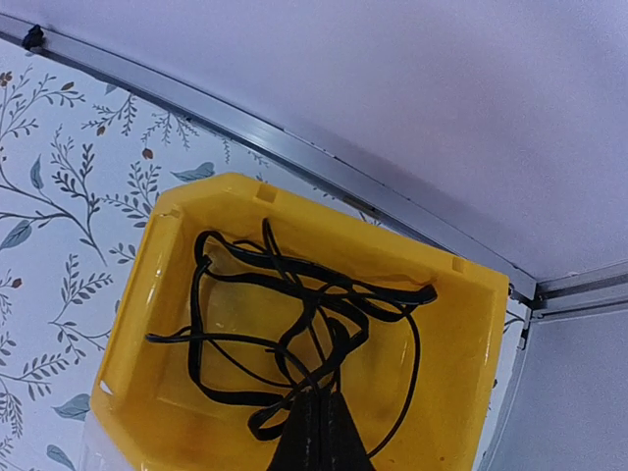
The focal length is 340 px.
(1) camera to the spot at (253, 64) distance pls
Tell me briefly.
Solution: 0.196 m.
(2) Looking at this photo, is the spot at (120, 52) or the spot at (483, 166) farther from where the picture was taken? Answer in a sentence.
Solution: The spot at (120, 52) is deeper.
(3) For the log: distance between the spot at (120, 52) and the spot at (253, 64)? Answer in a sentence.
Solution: I'd say 0.139 m.
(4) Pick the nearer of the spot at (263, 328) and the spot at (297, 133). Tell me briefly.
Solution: Going with the spot at (263, 328).
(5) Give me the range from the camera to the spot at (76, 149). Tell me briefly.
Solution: 0.186 m.
